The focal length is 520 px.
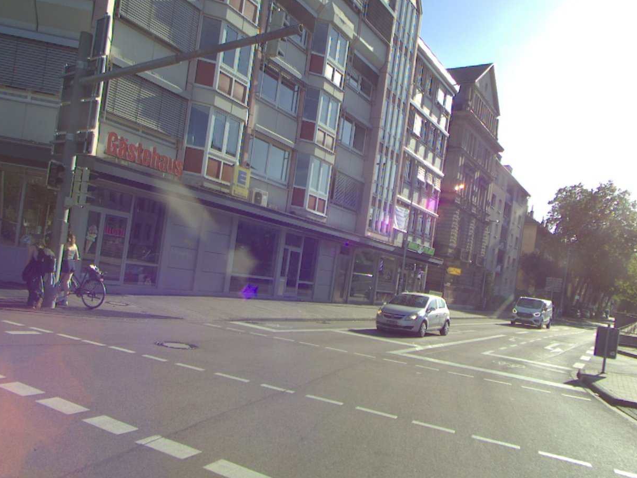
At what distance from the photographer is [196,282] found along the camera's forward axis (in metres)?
19.3

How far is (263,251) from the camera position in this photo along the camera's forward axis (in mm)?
30636

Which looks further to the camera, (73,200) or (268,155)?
(268,155)

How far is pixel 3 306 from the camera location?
1091cm

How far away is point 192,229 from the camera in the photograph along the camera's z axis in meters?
19.0

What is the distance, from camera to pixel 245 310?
57.8 feet

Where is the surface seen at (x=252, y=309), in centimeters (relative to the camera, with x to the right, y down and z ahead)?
(-235, 241, 1815)

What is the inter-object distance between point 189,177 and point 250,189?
3.24 m

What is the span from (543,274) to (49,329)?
75.3 m

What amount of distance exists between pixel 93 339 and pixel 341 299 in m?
20.8

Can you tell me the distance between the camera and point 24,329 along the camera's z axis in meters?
8.49

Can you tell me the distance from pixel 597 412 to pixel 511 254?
64.6m

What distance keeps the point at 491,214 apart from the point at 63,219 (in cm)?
5377

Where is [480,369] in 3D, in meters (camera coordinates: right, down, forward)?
(3.69, 2.86, 11.84)

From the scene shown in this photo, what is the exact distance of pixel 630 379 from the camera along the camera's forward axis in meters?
12.8

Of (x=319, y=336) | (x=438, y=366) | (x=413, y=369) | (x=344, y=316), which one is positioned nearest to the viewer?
(x=413, y=369)

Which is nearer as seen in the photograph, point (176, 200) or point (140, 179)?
point (140, 179)

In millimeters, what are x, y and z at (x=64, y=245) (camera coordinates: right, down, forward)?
(-6041, 151, 12126)

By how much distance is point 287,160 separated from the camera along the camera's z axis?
78.9 ft

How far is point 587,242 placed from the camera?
238 feet

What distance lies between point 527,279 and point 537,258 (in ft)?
10.4

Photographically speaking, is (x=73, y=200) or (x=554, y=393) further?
(x=73, y=200)

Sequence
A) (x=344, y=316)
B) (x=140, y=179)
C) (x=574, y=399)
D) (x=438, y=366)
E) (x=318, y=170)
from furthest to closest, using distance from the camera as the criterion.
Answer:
(x=318, y=170) > (x=344, y=316) > (x=140, y=179) > (x=438, y=366) > (x=574, y=399)
